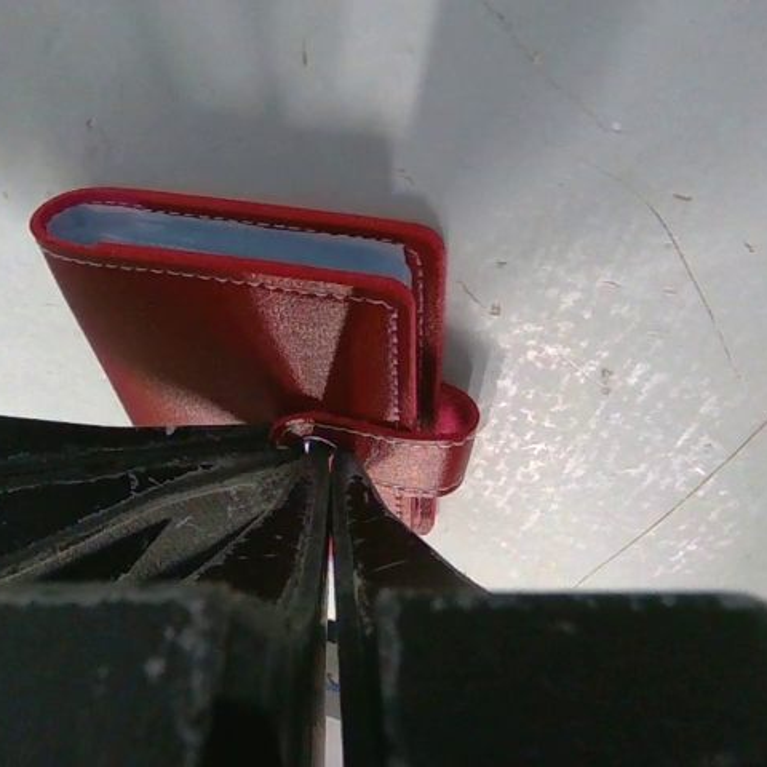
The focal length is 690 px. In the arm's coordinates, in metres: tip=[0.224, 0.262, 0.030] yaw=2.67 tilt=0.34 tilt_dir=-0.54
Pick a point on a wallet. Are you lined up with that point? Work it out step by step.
Wallet: pixel (259, 310)
Going straight down, the gripper lands at: (358, 400)
Error right in the image ≈ -0.014 m
Error up in the image ≈ 0.039 m
Image right, in the arm's axes = (cos(yaw), sin(yaw)) = (cos(2.67), sin(2.67)) = (-0.891, 0.454)
Image up, in the arm's axes = (-sin(yaw), cos(yaw)) = (-0.454, -0.891)
Move = error right · image right + error up · image up = -0.014 · (-0.891, 0.454) + 0.039 · (-0.454, -0.891) = (-0.005, -0.041) m
Target = tip + move = (0.224, 0.262) + (-0.005, -0.041) = (0.219, 0.221) m
Distance to move = √((-0.005)² + (-0.041)²) = 0.041 m
Lined up (within 0.02 m)? 0.041 ≥ 0.02, so no
